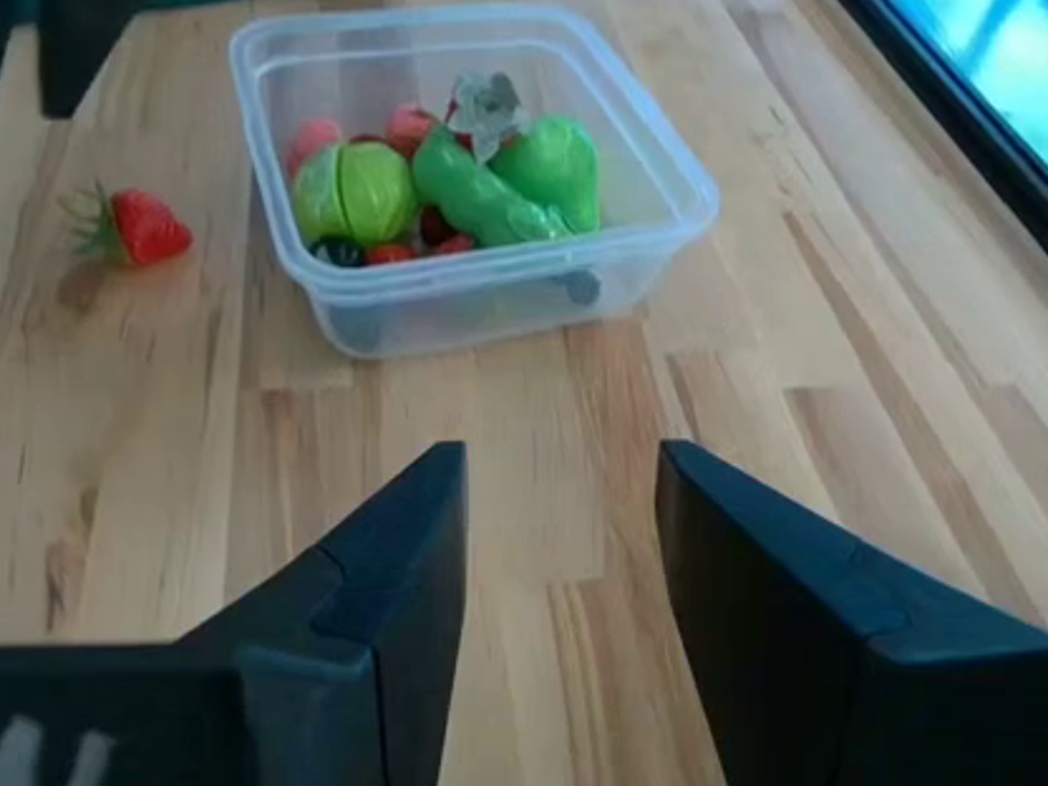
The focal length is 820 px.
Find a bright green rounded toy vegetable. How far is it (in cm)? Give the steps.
Location: (489, 210)
Edge pixels: (463, 231), (501, 180)
Size in pixels = √((501 - 463)² + (231 - 180)²) = 64 px
True size ≈ 2.7 cm
Depth = focal length × true size / size in pixels = 820 × 2.7 / 64 = 34.6 cm
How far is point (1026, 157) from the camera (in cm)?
45.4
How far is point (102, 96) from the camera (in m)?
0.419
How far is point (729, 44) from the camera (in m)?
0.528
